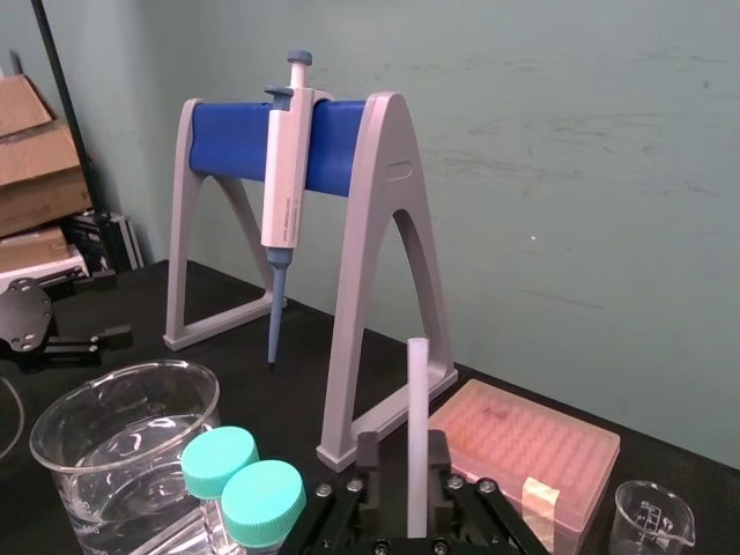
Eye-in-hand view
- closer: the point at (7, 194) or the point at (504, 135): point at (504, 135)
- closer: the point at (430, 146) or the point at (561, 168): point at (561, 168)
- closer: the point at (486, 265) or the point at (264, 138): point at (264, 138)
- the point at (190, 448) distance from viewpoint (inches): 8.5
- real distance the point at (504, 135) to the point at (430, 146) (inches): 5.0
